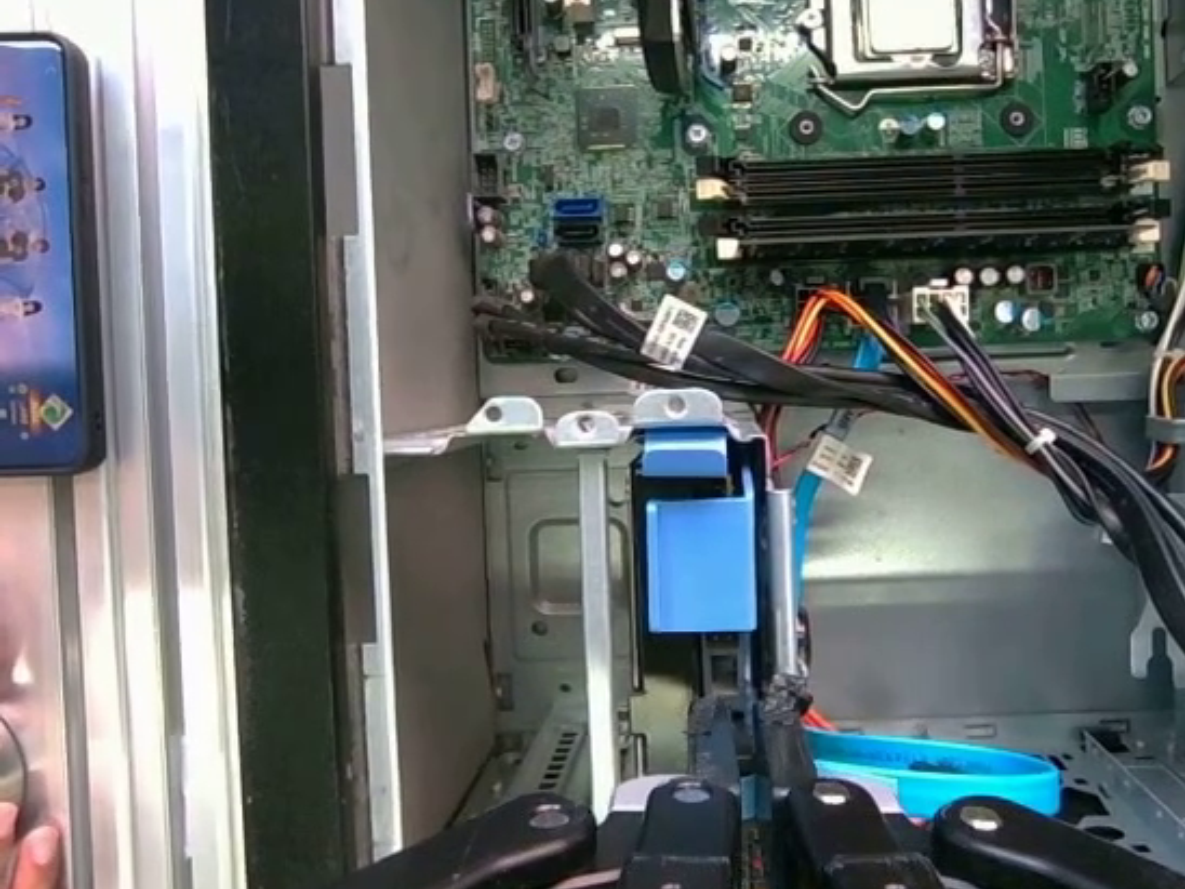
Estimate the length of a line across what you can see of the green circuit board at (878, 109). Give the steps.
Real size ~ 24.3 cm
Edge pixels: (474, 109), (1155, 109)
Apparent size = 1155 - 474 = 681 px
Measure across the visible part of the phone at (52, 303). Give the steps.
Real size ~ 16.6 cm
Edge pixels: (52, 35), (52, 474)
Apparent size = 474 - 35 = 439 px
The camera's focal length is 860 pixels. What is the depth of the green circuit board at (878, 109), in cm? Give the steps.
Distance = focal length * real size / apparent size = 860 * 24.3 / 681 = 30.7 cm
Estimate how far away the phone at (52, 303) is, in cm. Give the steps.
Distance = focal length * real size / apparent size = 860 * 16.6 / 439 = 32.5 cm
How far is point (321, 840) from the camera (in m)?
0.154
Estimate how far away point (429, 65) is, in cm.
26.3
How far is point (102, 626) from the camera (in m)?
0.336
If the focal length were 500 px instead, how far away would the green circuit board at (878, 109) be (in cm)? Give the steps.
Distance = focal length * real size / apparent size = 500 * 24.3 / 681 = 17.8 cm
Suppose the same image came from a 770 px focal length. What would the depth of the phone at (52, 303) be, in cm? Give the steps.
Distance = focal length * real size / apparent size = 770 * 16.6 / 439 = 29.1 cm
